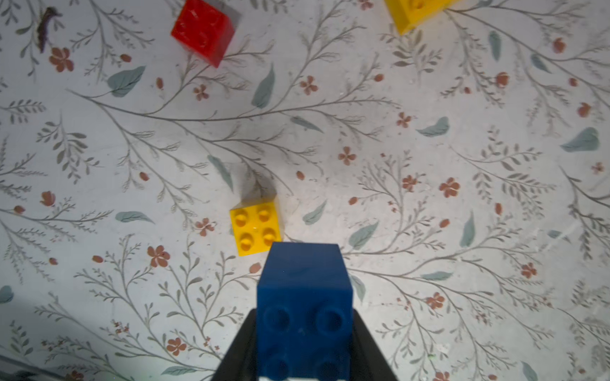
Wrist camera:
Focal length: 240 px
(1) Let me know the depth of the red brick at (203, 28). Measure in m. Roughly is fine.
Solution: 0.17
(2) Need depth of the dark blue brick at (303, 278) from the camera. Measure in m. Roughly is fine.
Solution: 0.09
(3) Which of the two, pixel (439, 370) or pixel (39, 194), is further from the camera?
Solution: pixel (439, 370)
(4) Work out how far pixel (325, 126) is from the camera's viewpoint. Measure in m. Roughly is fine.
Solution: 0.20
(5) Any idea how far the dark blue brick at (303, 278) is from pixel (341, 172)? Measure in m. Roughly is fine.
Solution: 0.13
